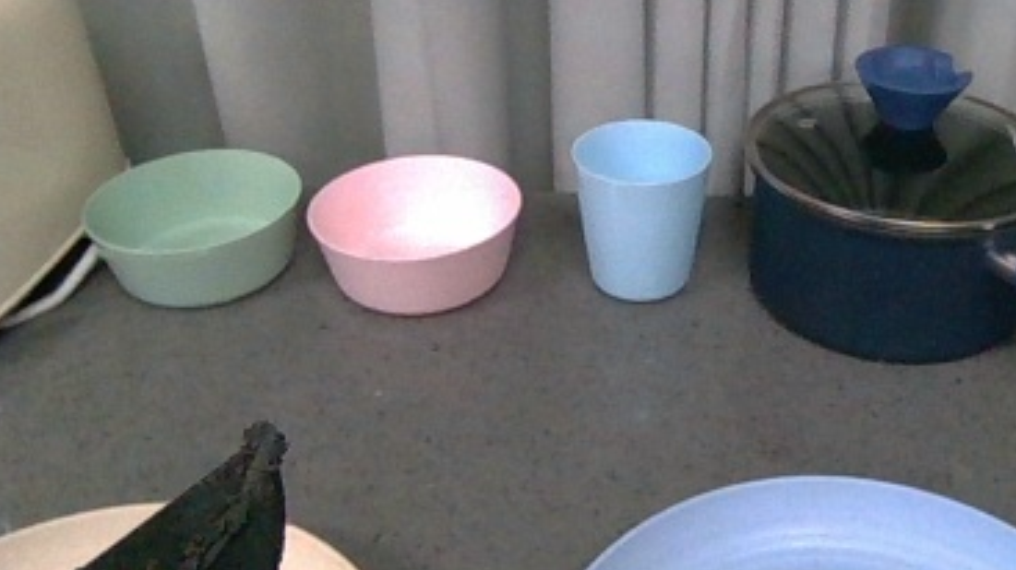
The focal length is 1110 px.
Query: Would a person carrying the pink bowl at 413,231 over to the green bowl at 225,244 have to move it toward the right or the left side of the photo?
Result: Left.
Query: From this view, does the pink bowl at 413,231 appear narrower than 0.05 m? Write 1 for yes and 0 for no.
Result: 0
Query: Is a finger opening of 0.06 m wide enough for the green bowl at 225,244? Write 1 for yes and 0 for no.
Result: 0
